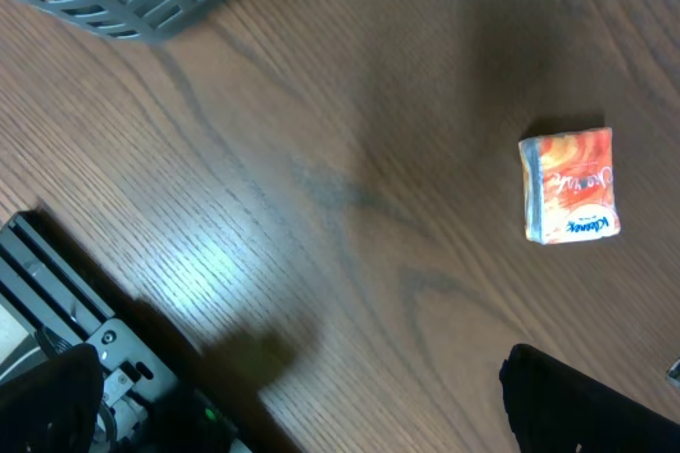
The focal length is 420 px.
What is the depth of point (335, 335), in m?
0.318
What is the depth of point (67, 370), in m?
0.082
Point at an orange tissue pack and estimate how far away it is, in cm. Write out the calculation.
Pixel: (567, 158)
Edges: (564, 134), (573, 240)
Apparent size = √((573 - 564)² + (240 - 134)²) = 106 px
True size ≈ 7.1 cm
Depth = focal length × true size / apparent size = 420 × 7.1 / 106 = 28.1 cm
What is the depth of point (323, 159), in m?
0.309
